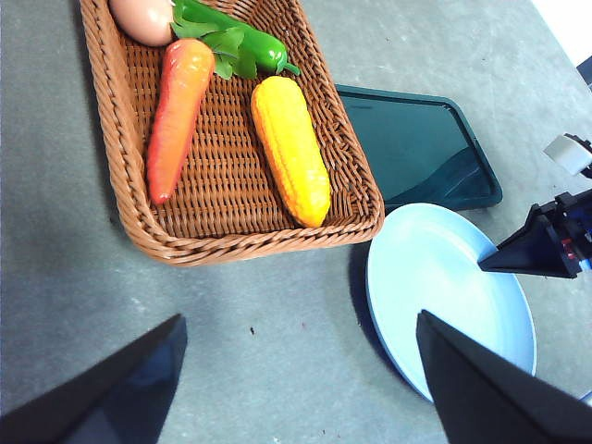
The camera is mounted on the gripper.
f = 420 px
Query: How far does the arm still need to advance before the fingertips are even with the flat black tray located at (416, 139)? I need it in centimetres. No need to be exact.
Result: 41cm
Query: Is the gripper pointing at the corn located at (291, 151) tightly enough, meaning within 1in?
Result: yes
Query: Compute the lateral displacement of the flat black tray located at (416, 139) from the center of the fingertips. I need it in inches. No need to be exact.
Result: right by 5in
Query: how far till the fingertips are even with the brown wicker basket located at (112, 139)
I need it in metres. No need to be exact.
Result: 0.15m
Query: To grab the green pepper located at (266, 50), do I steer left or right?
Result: left
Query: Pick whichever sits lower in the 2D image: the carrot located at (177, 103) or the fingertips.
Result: the fingertips
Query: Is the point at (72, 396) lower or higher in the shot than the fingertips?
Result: lower
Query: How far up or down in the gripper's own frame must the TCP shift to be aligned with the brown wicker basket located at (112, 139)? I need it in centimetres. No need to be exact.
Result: up by 3cm
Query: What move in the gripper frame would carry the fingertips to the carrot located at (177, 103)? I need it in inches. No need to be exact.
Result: left by 4in / up by 2in / forward by 9in
